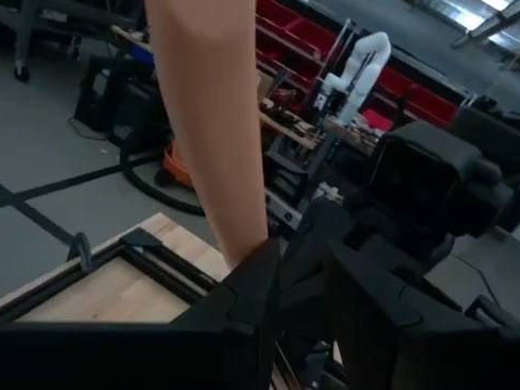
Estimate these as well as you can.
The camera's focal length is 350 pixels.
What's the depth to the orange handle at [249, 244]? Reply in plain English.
I'd estimate 10.0 centimeters.
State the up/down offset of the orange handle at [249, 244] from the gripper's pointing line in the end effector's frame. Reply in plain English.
A correction of 0.9 centimeters up.
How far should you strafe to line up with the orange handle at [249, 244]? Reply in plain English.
Roughly 1.7 centimeters to the left.
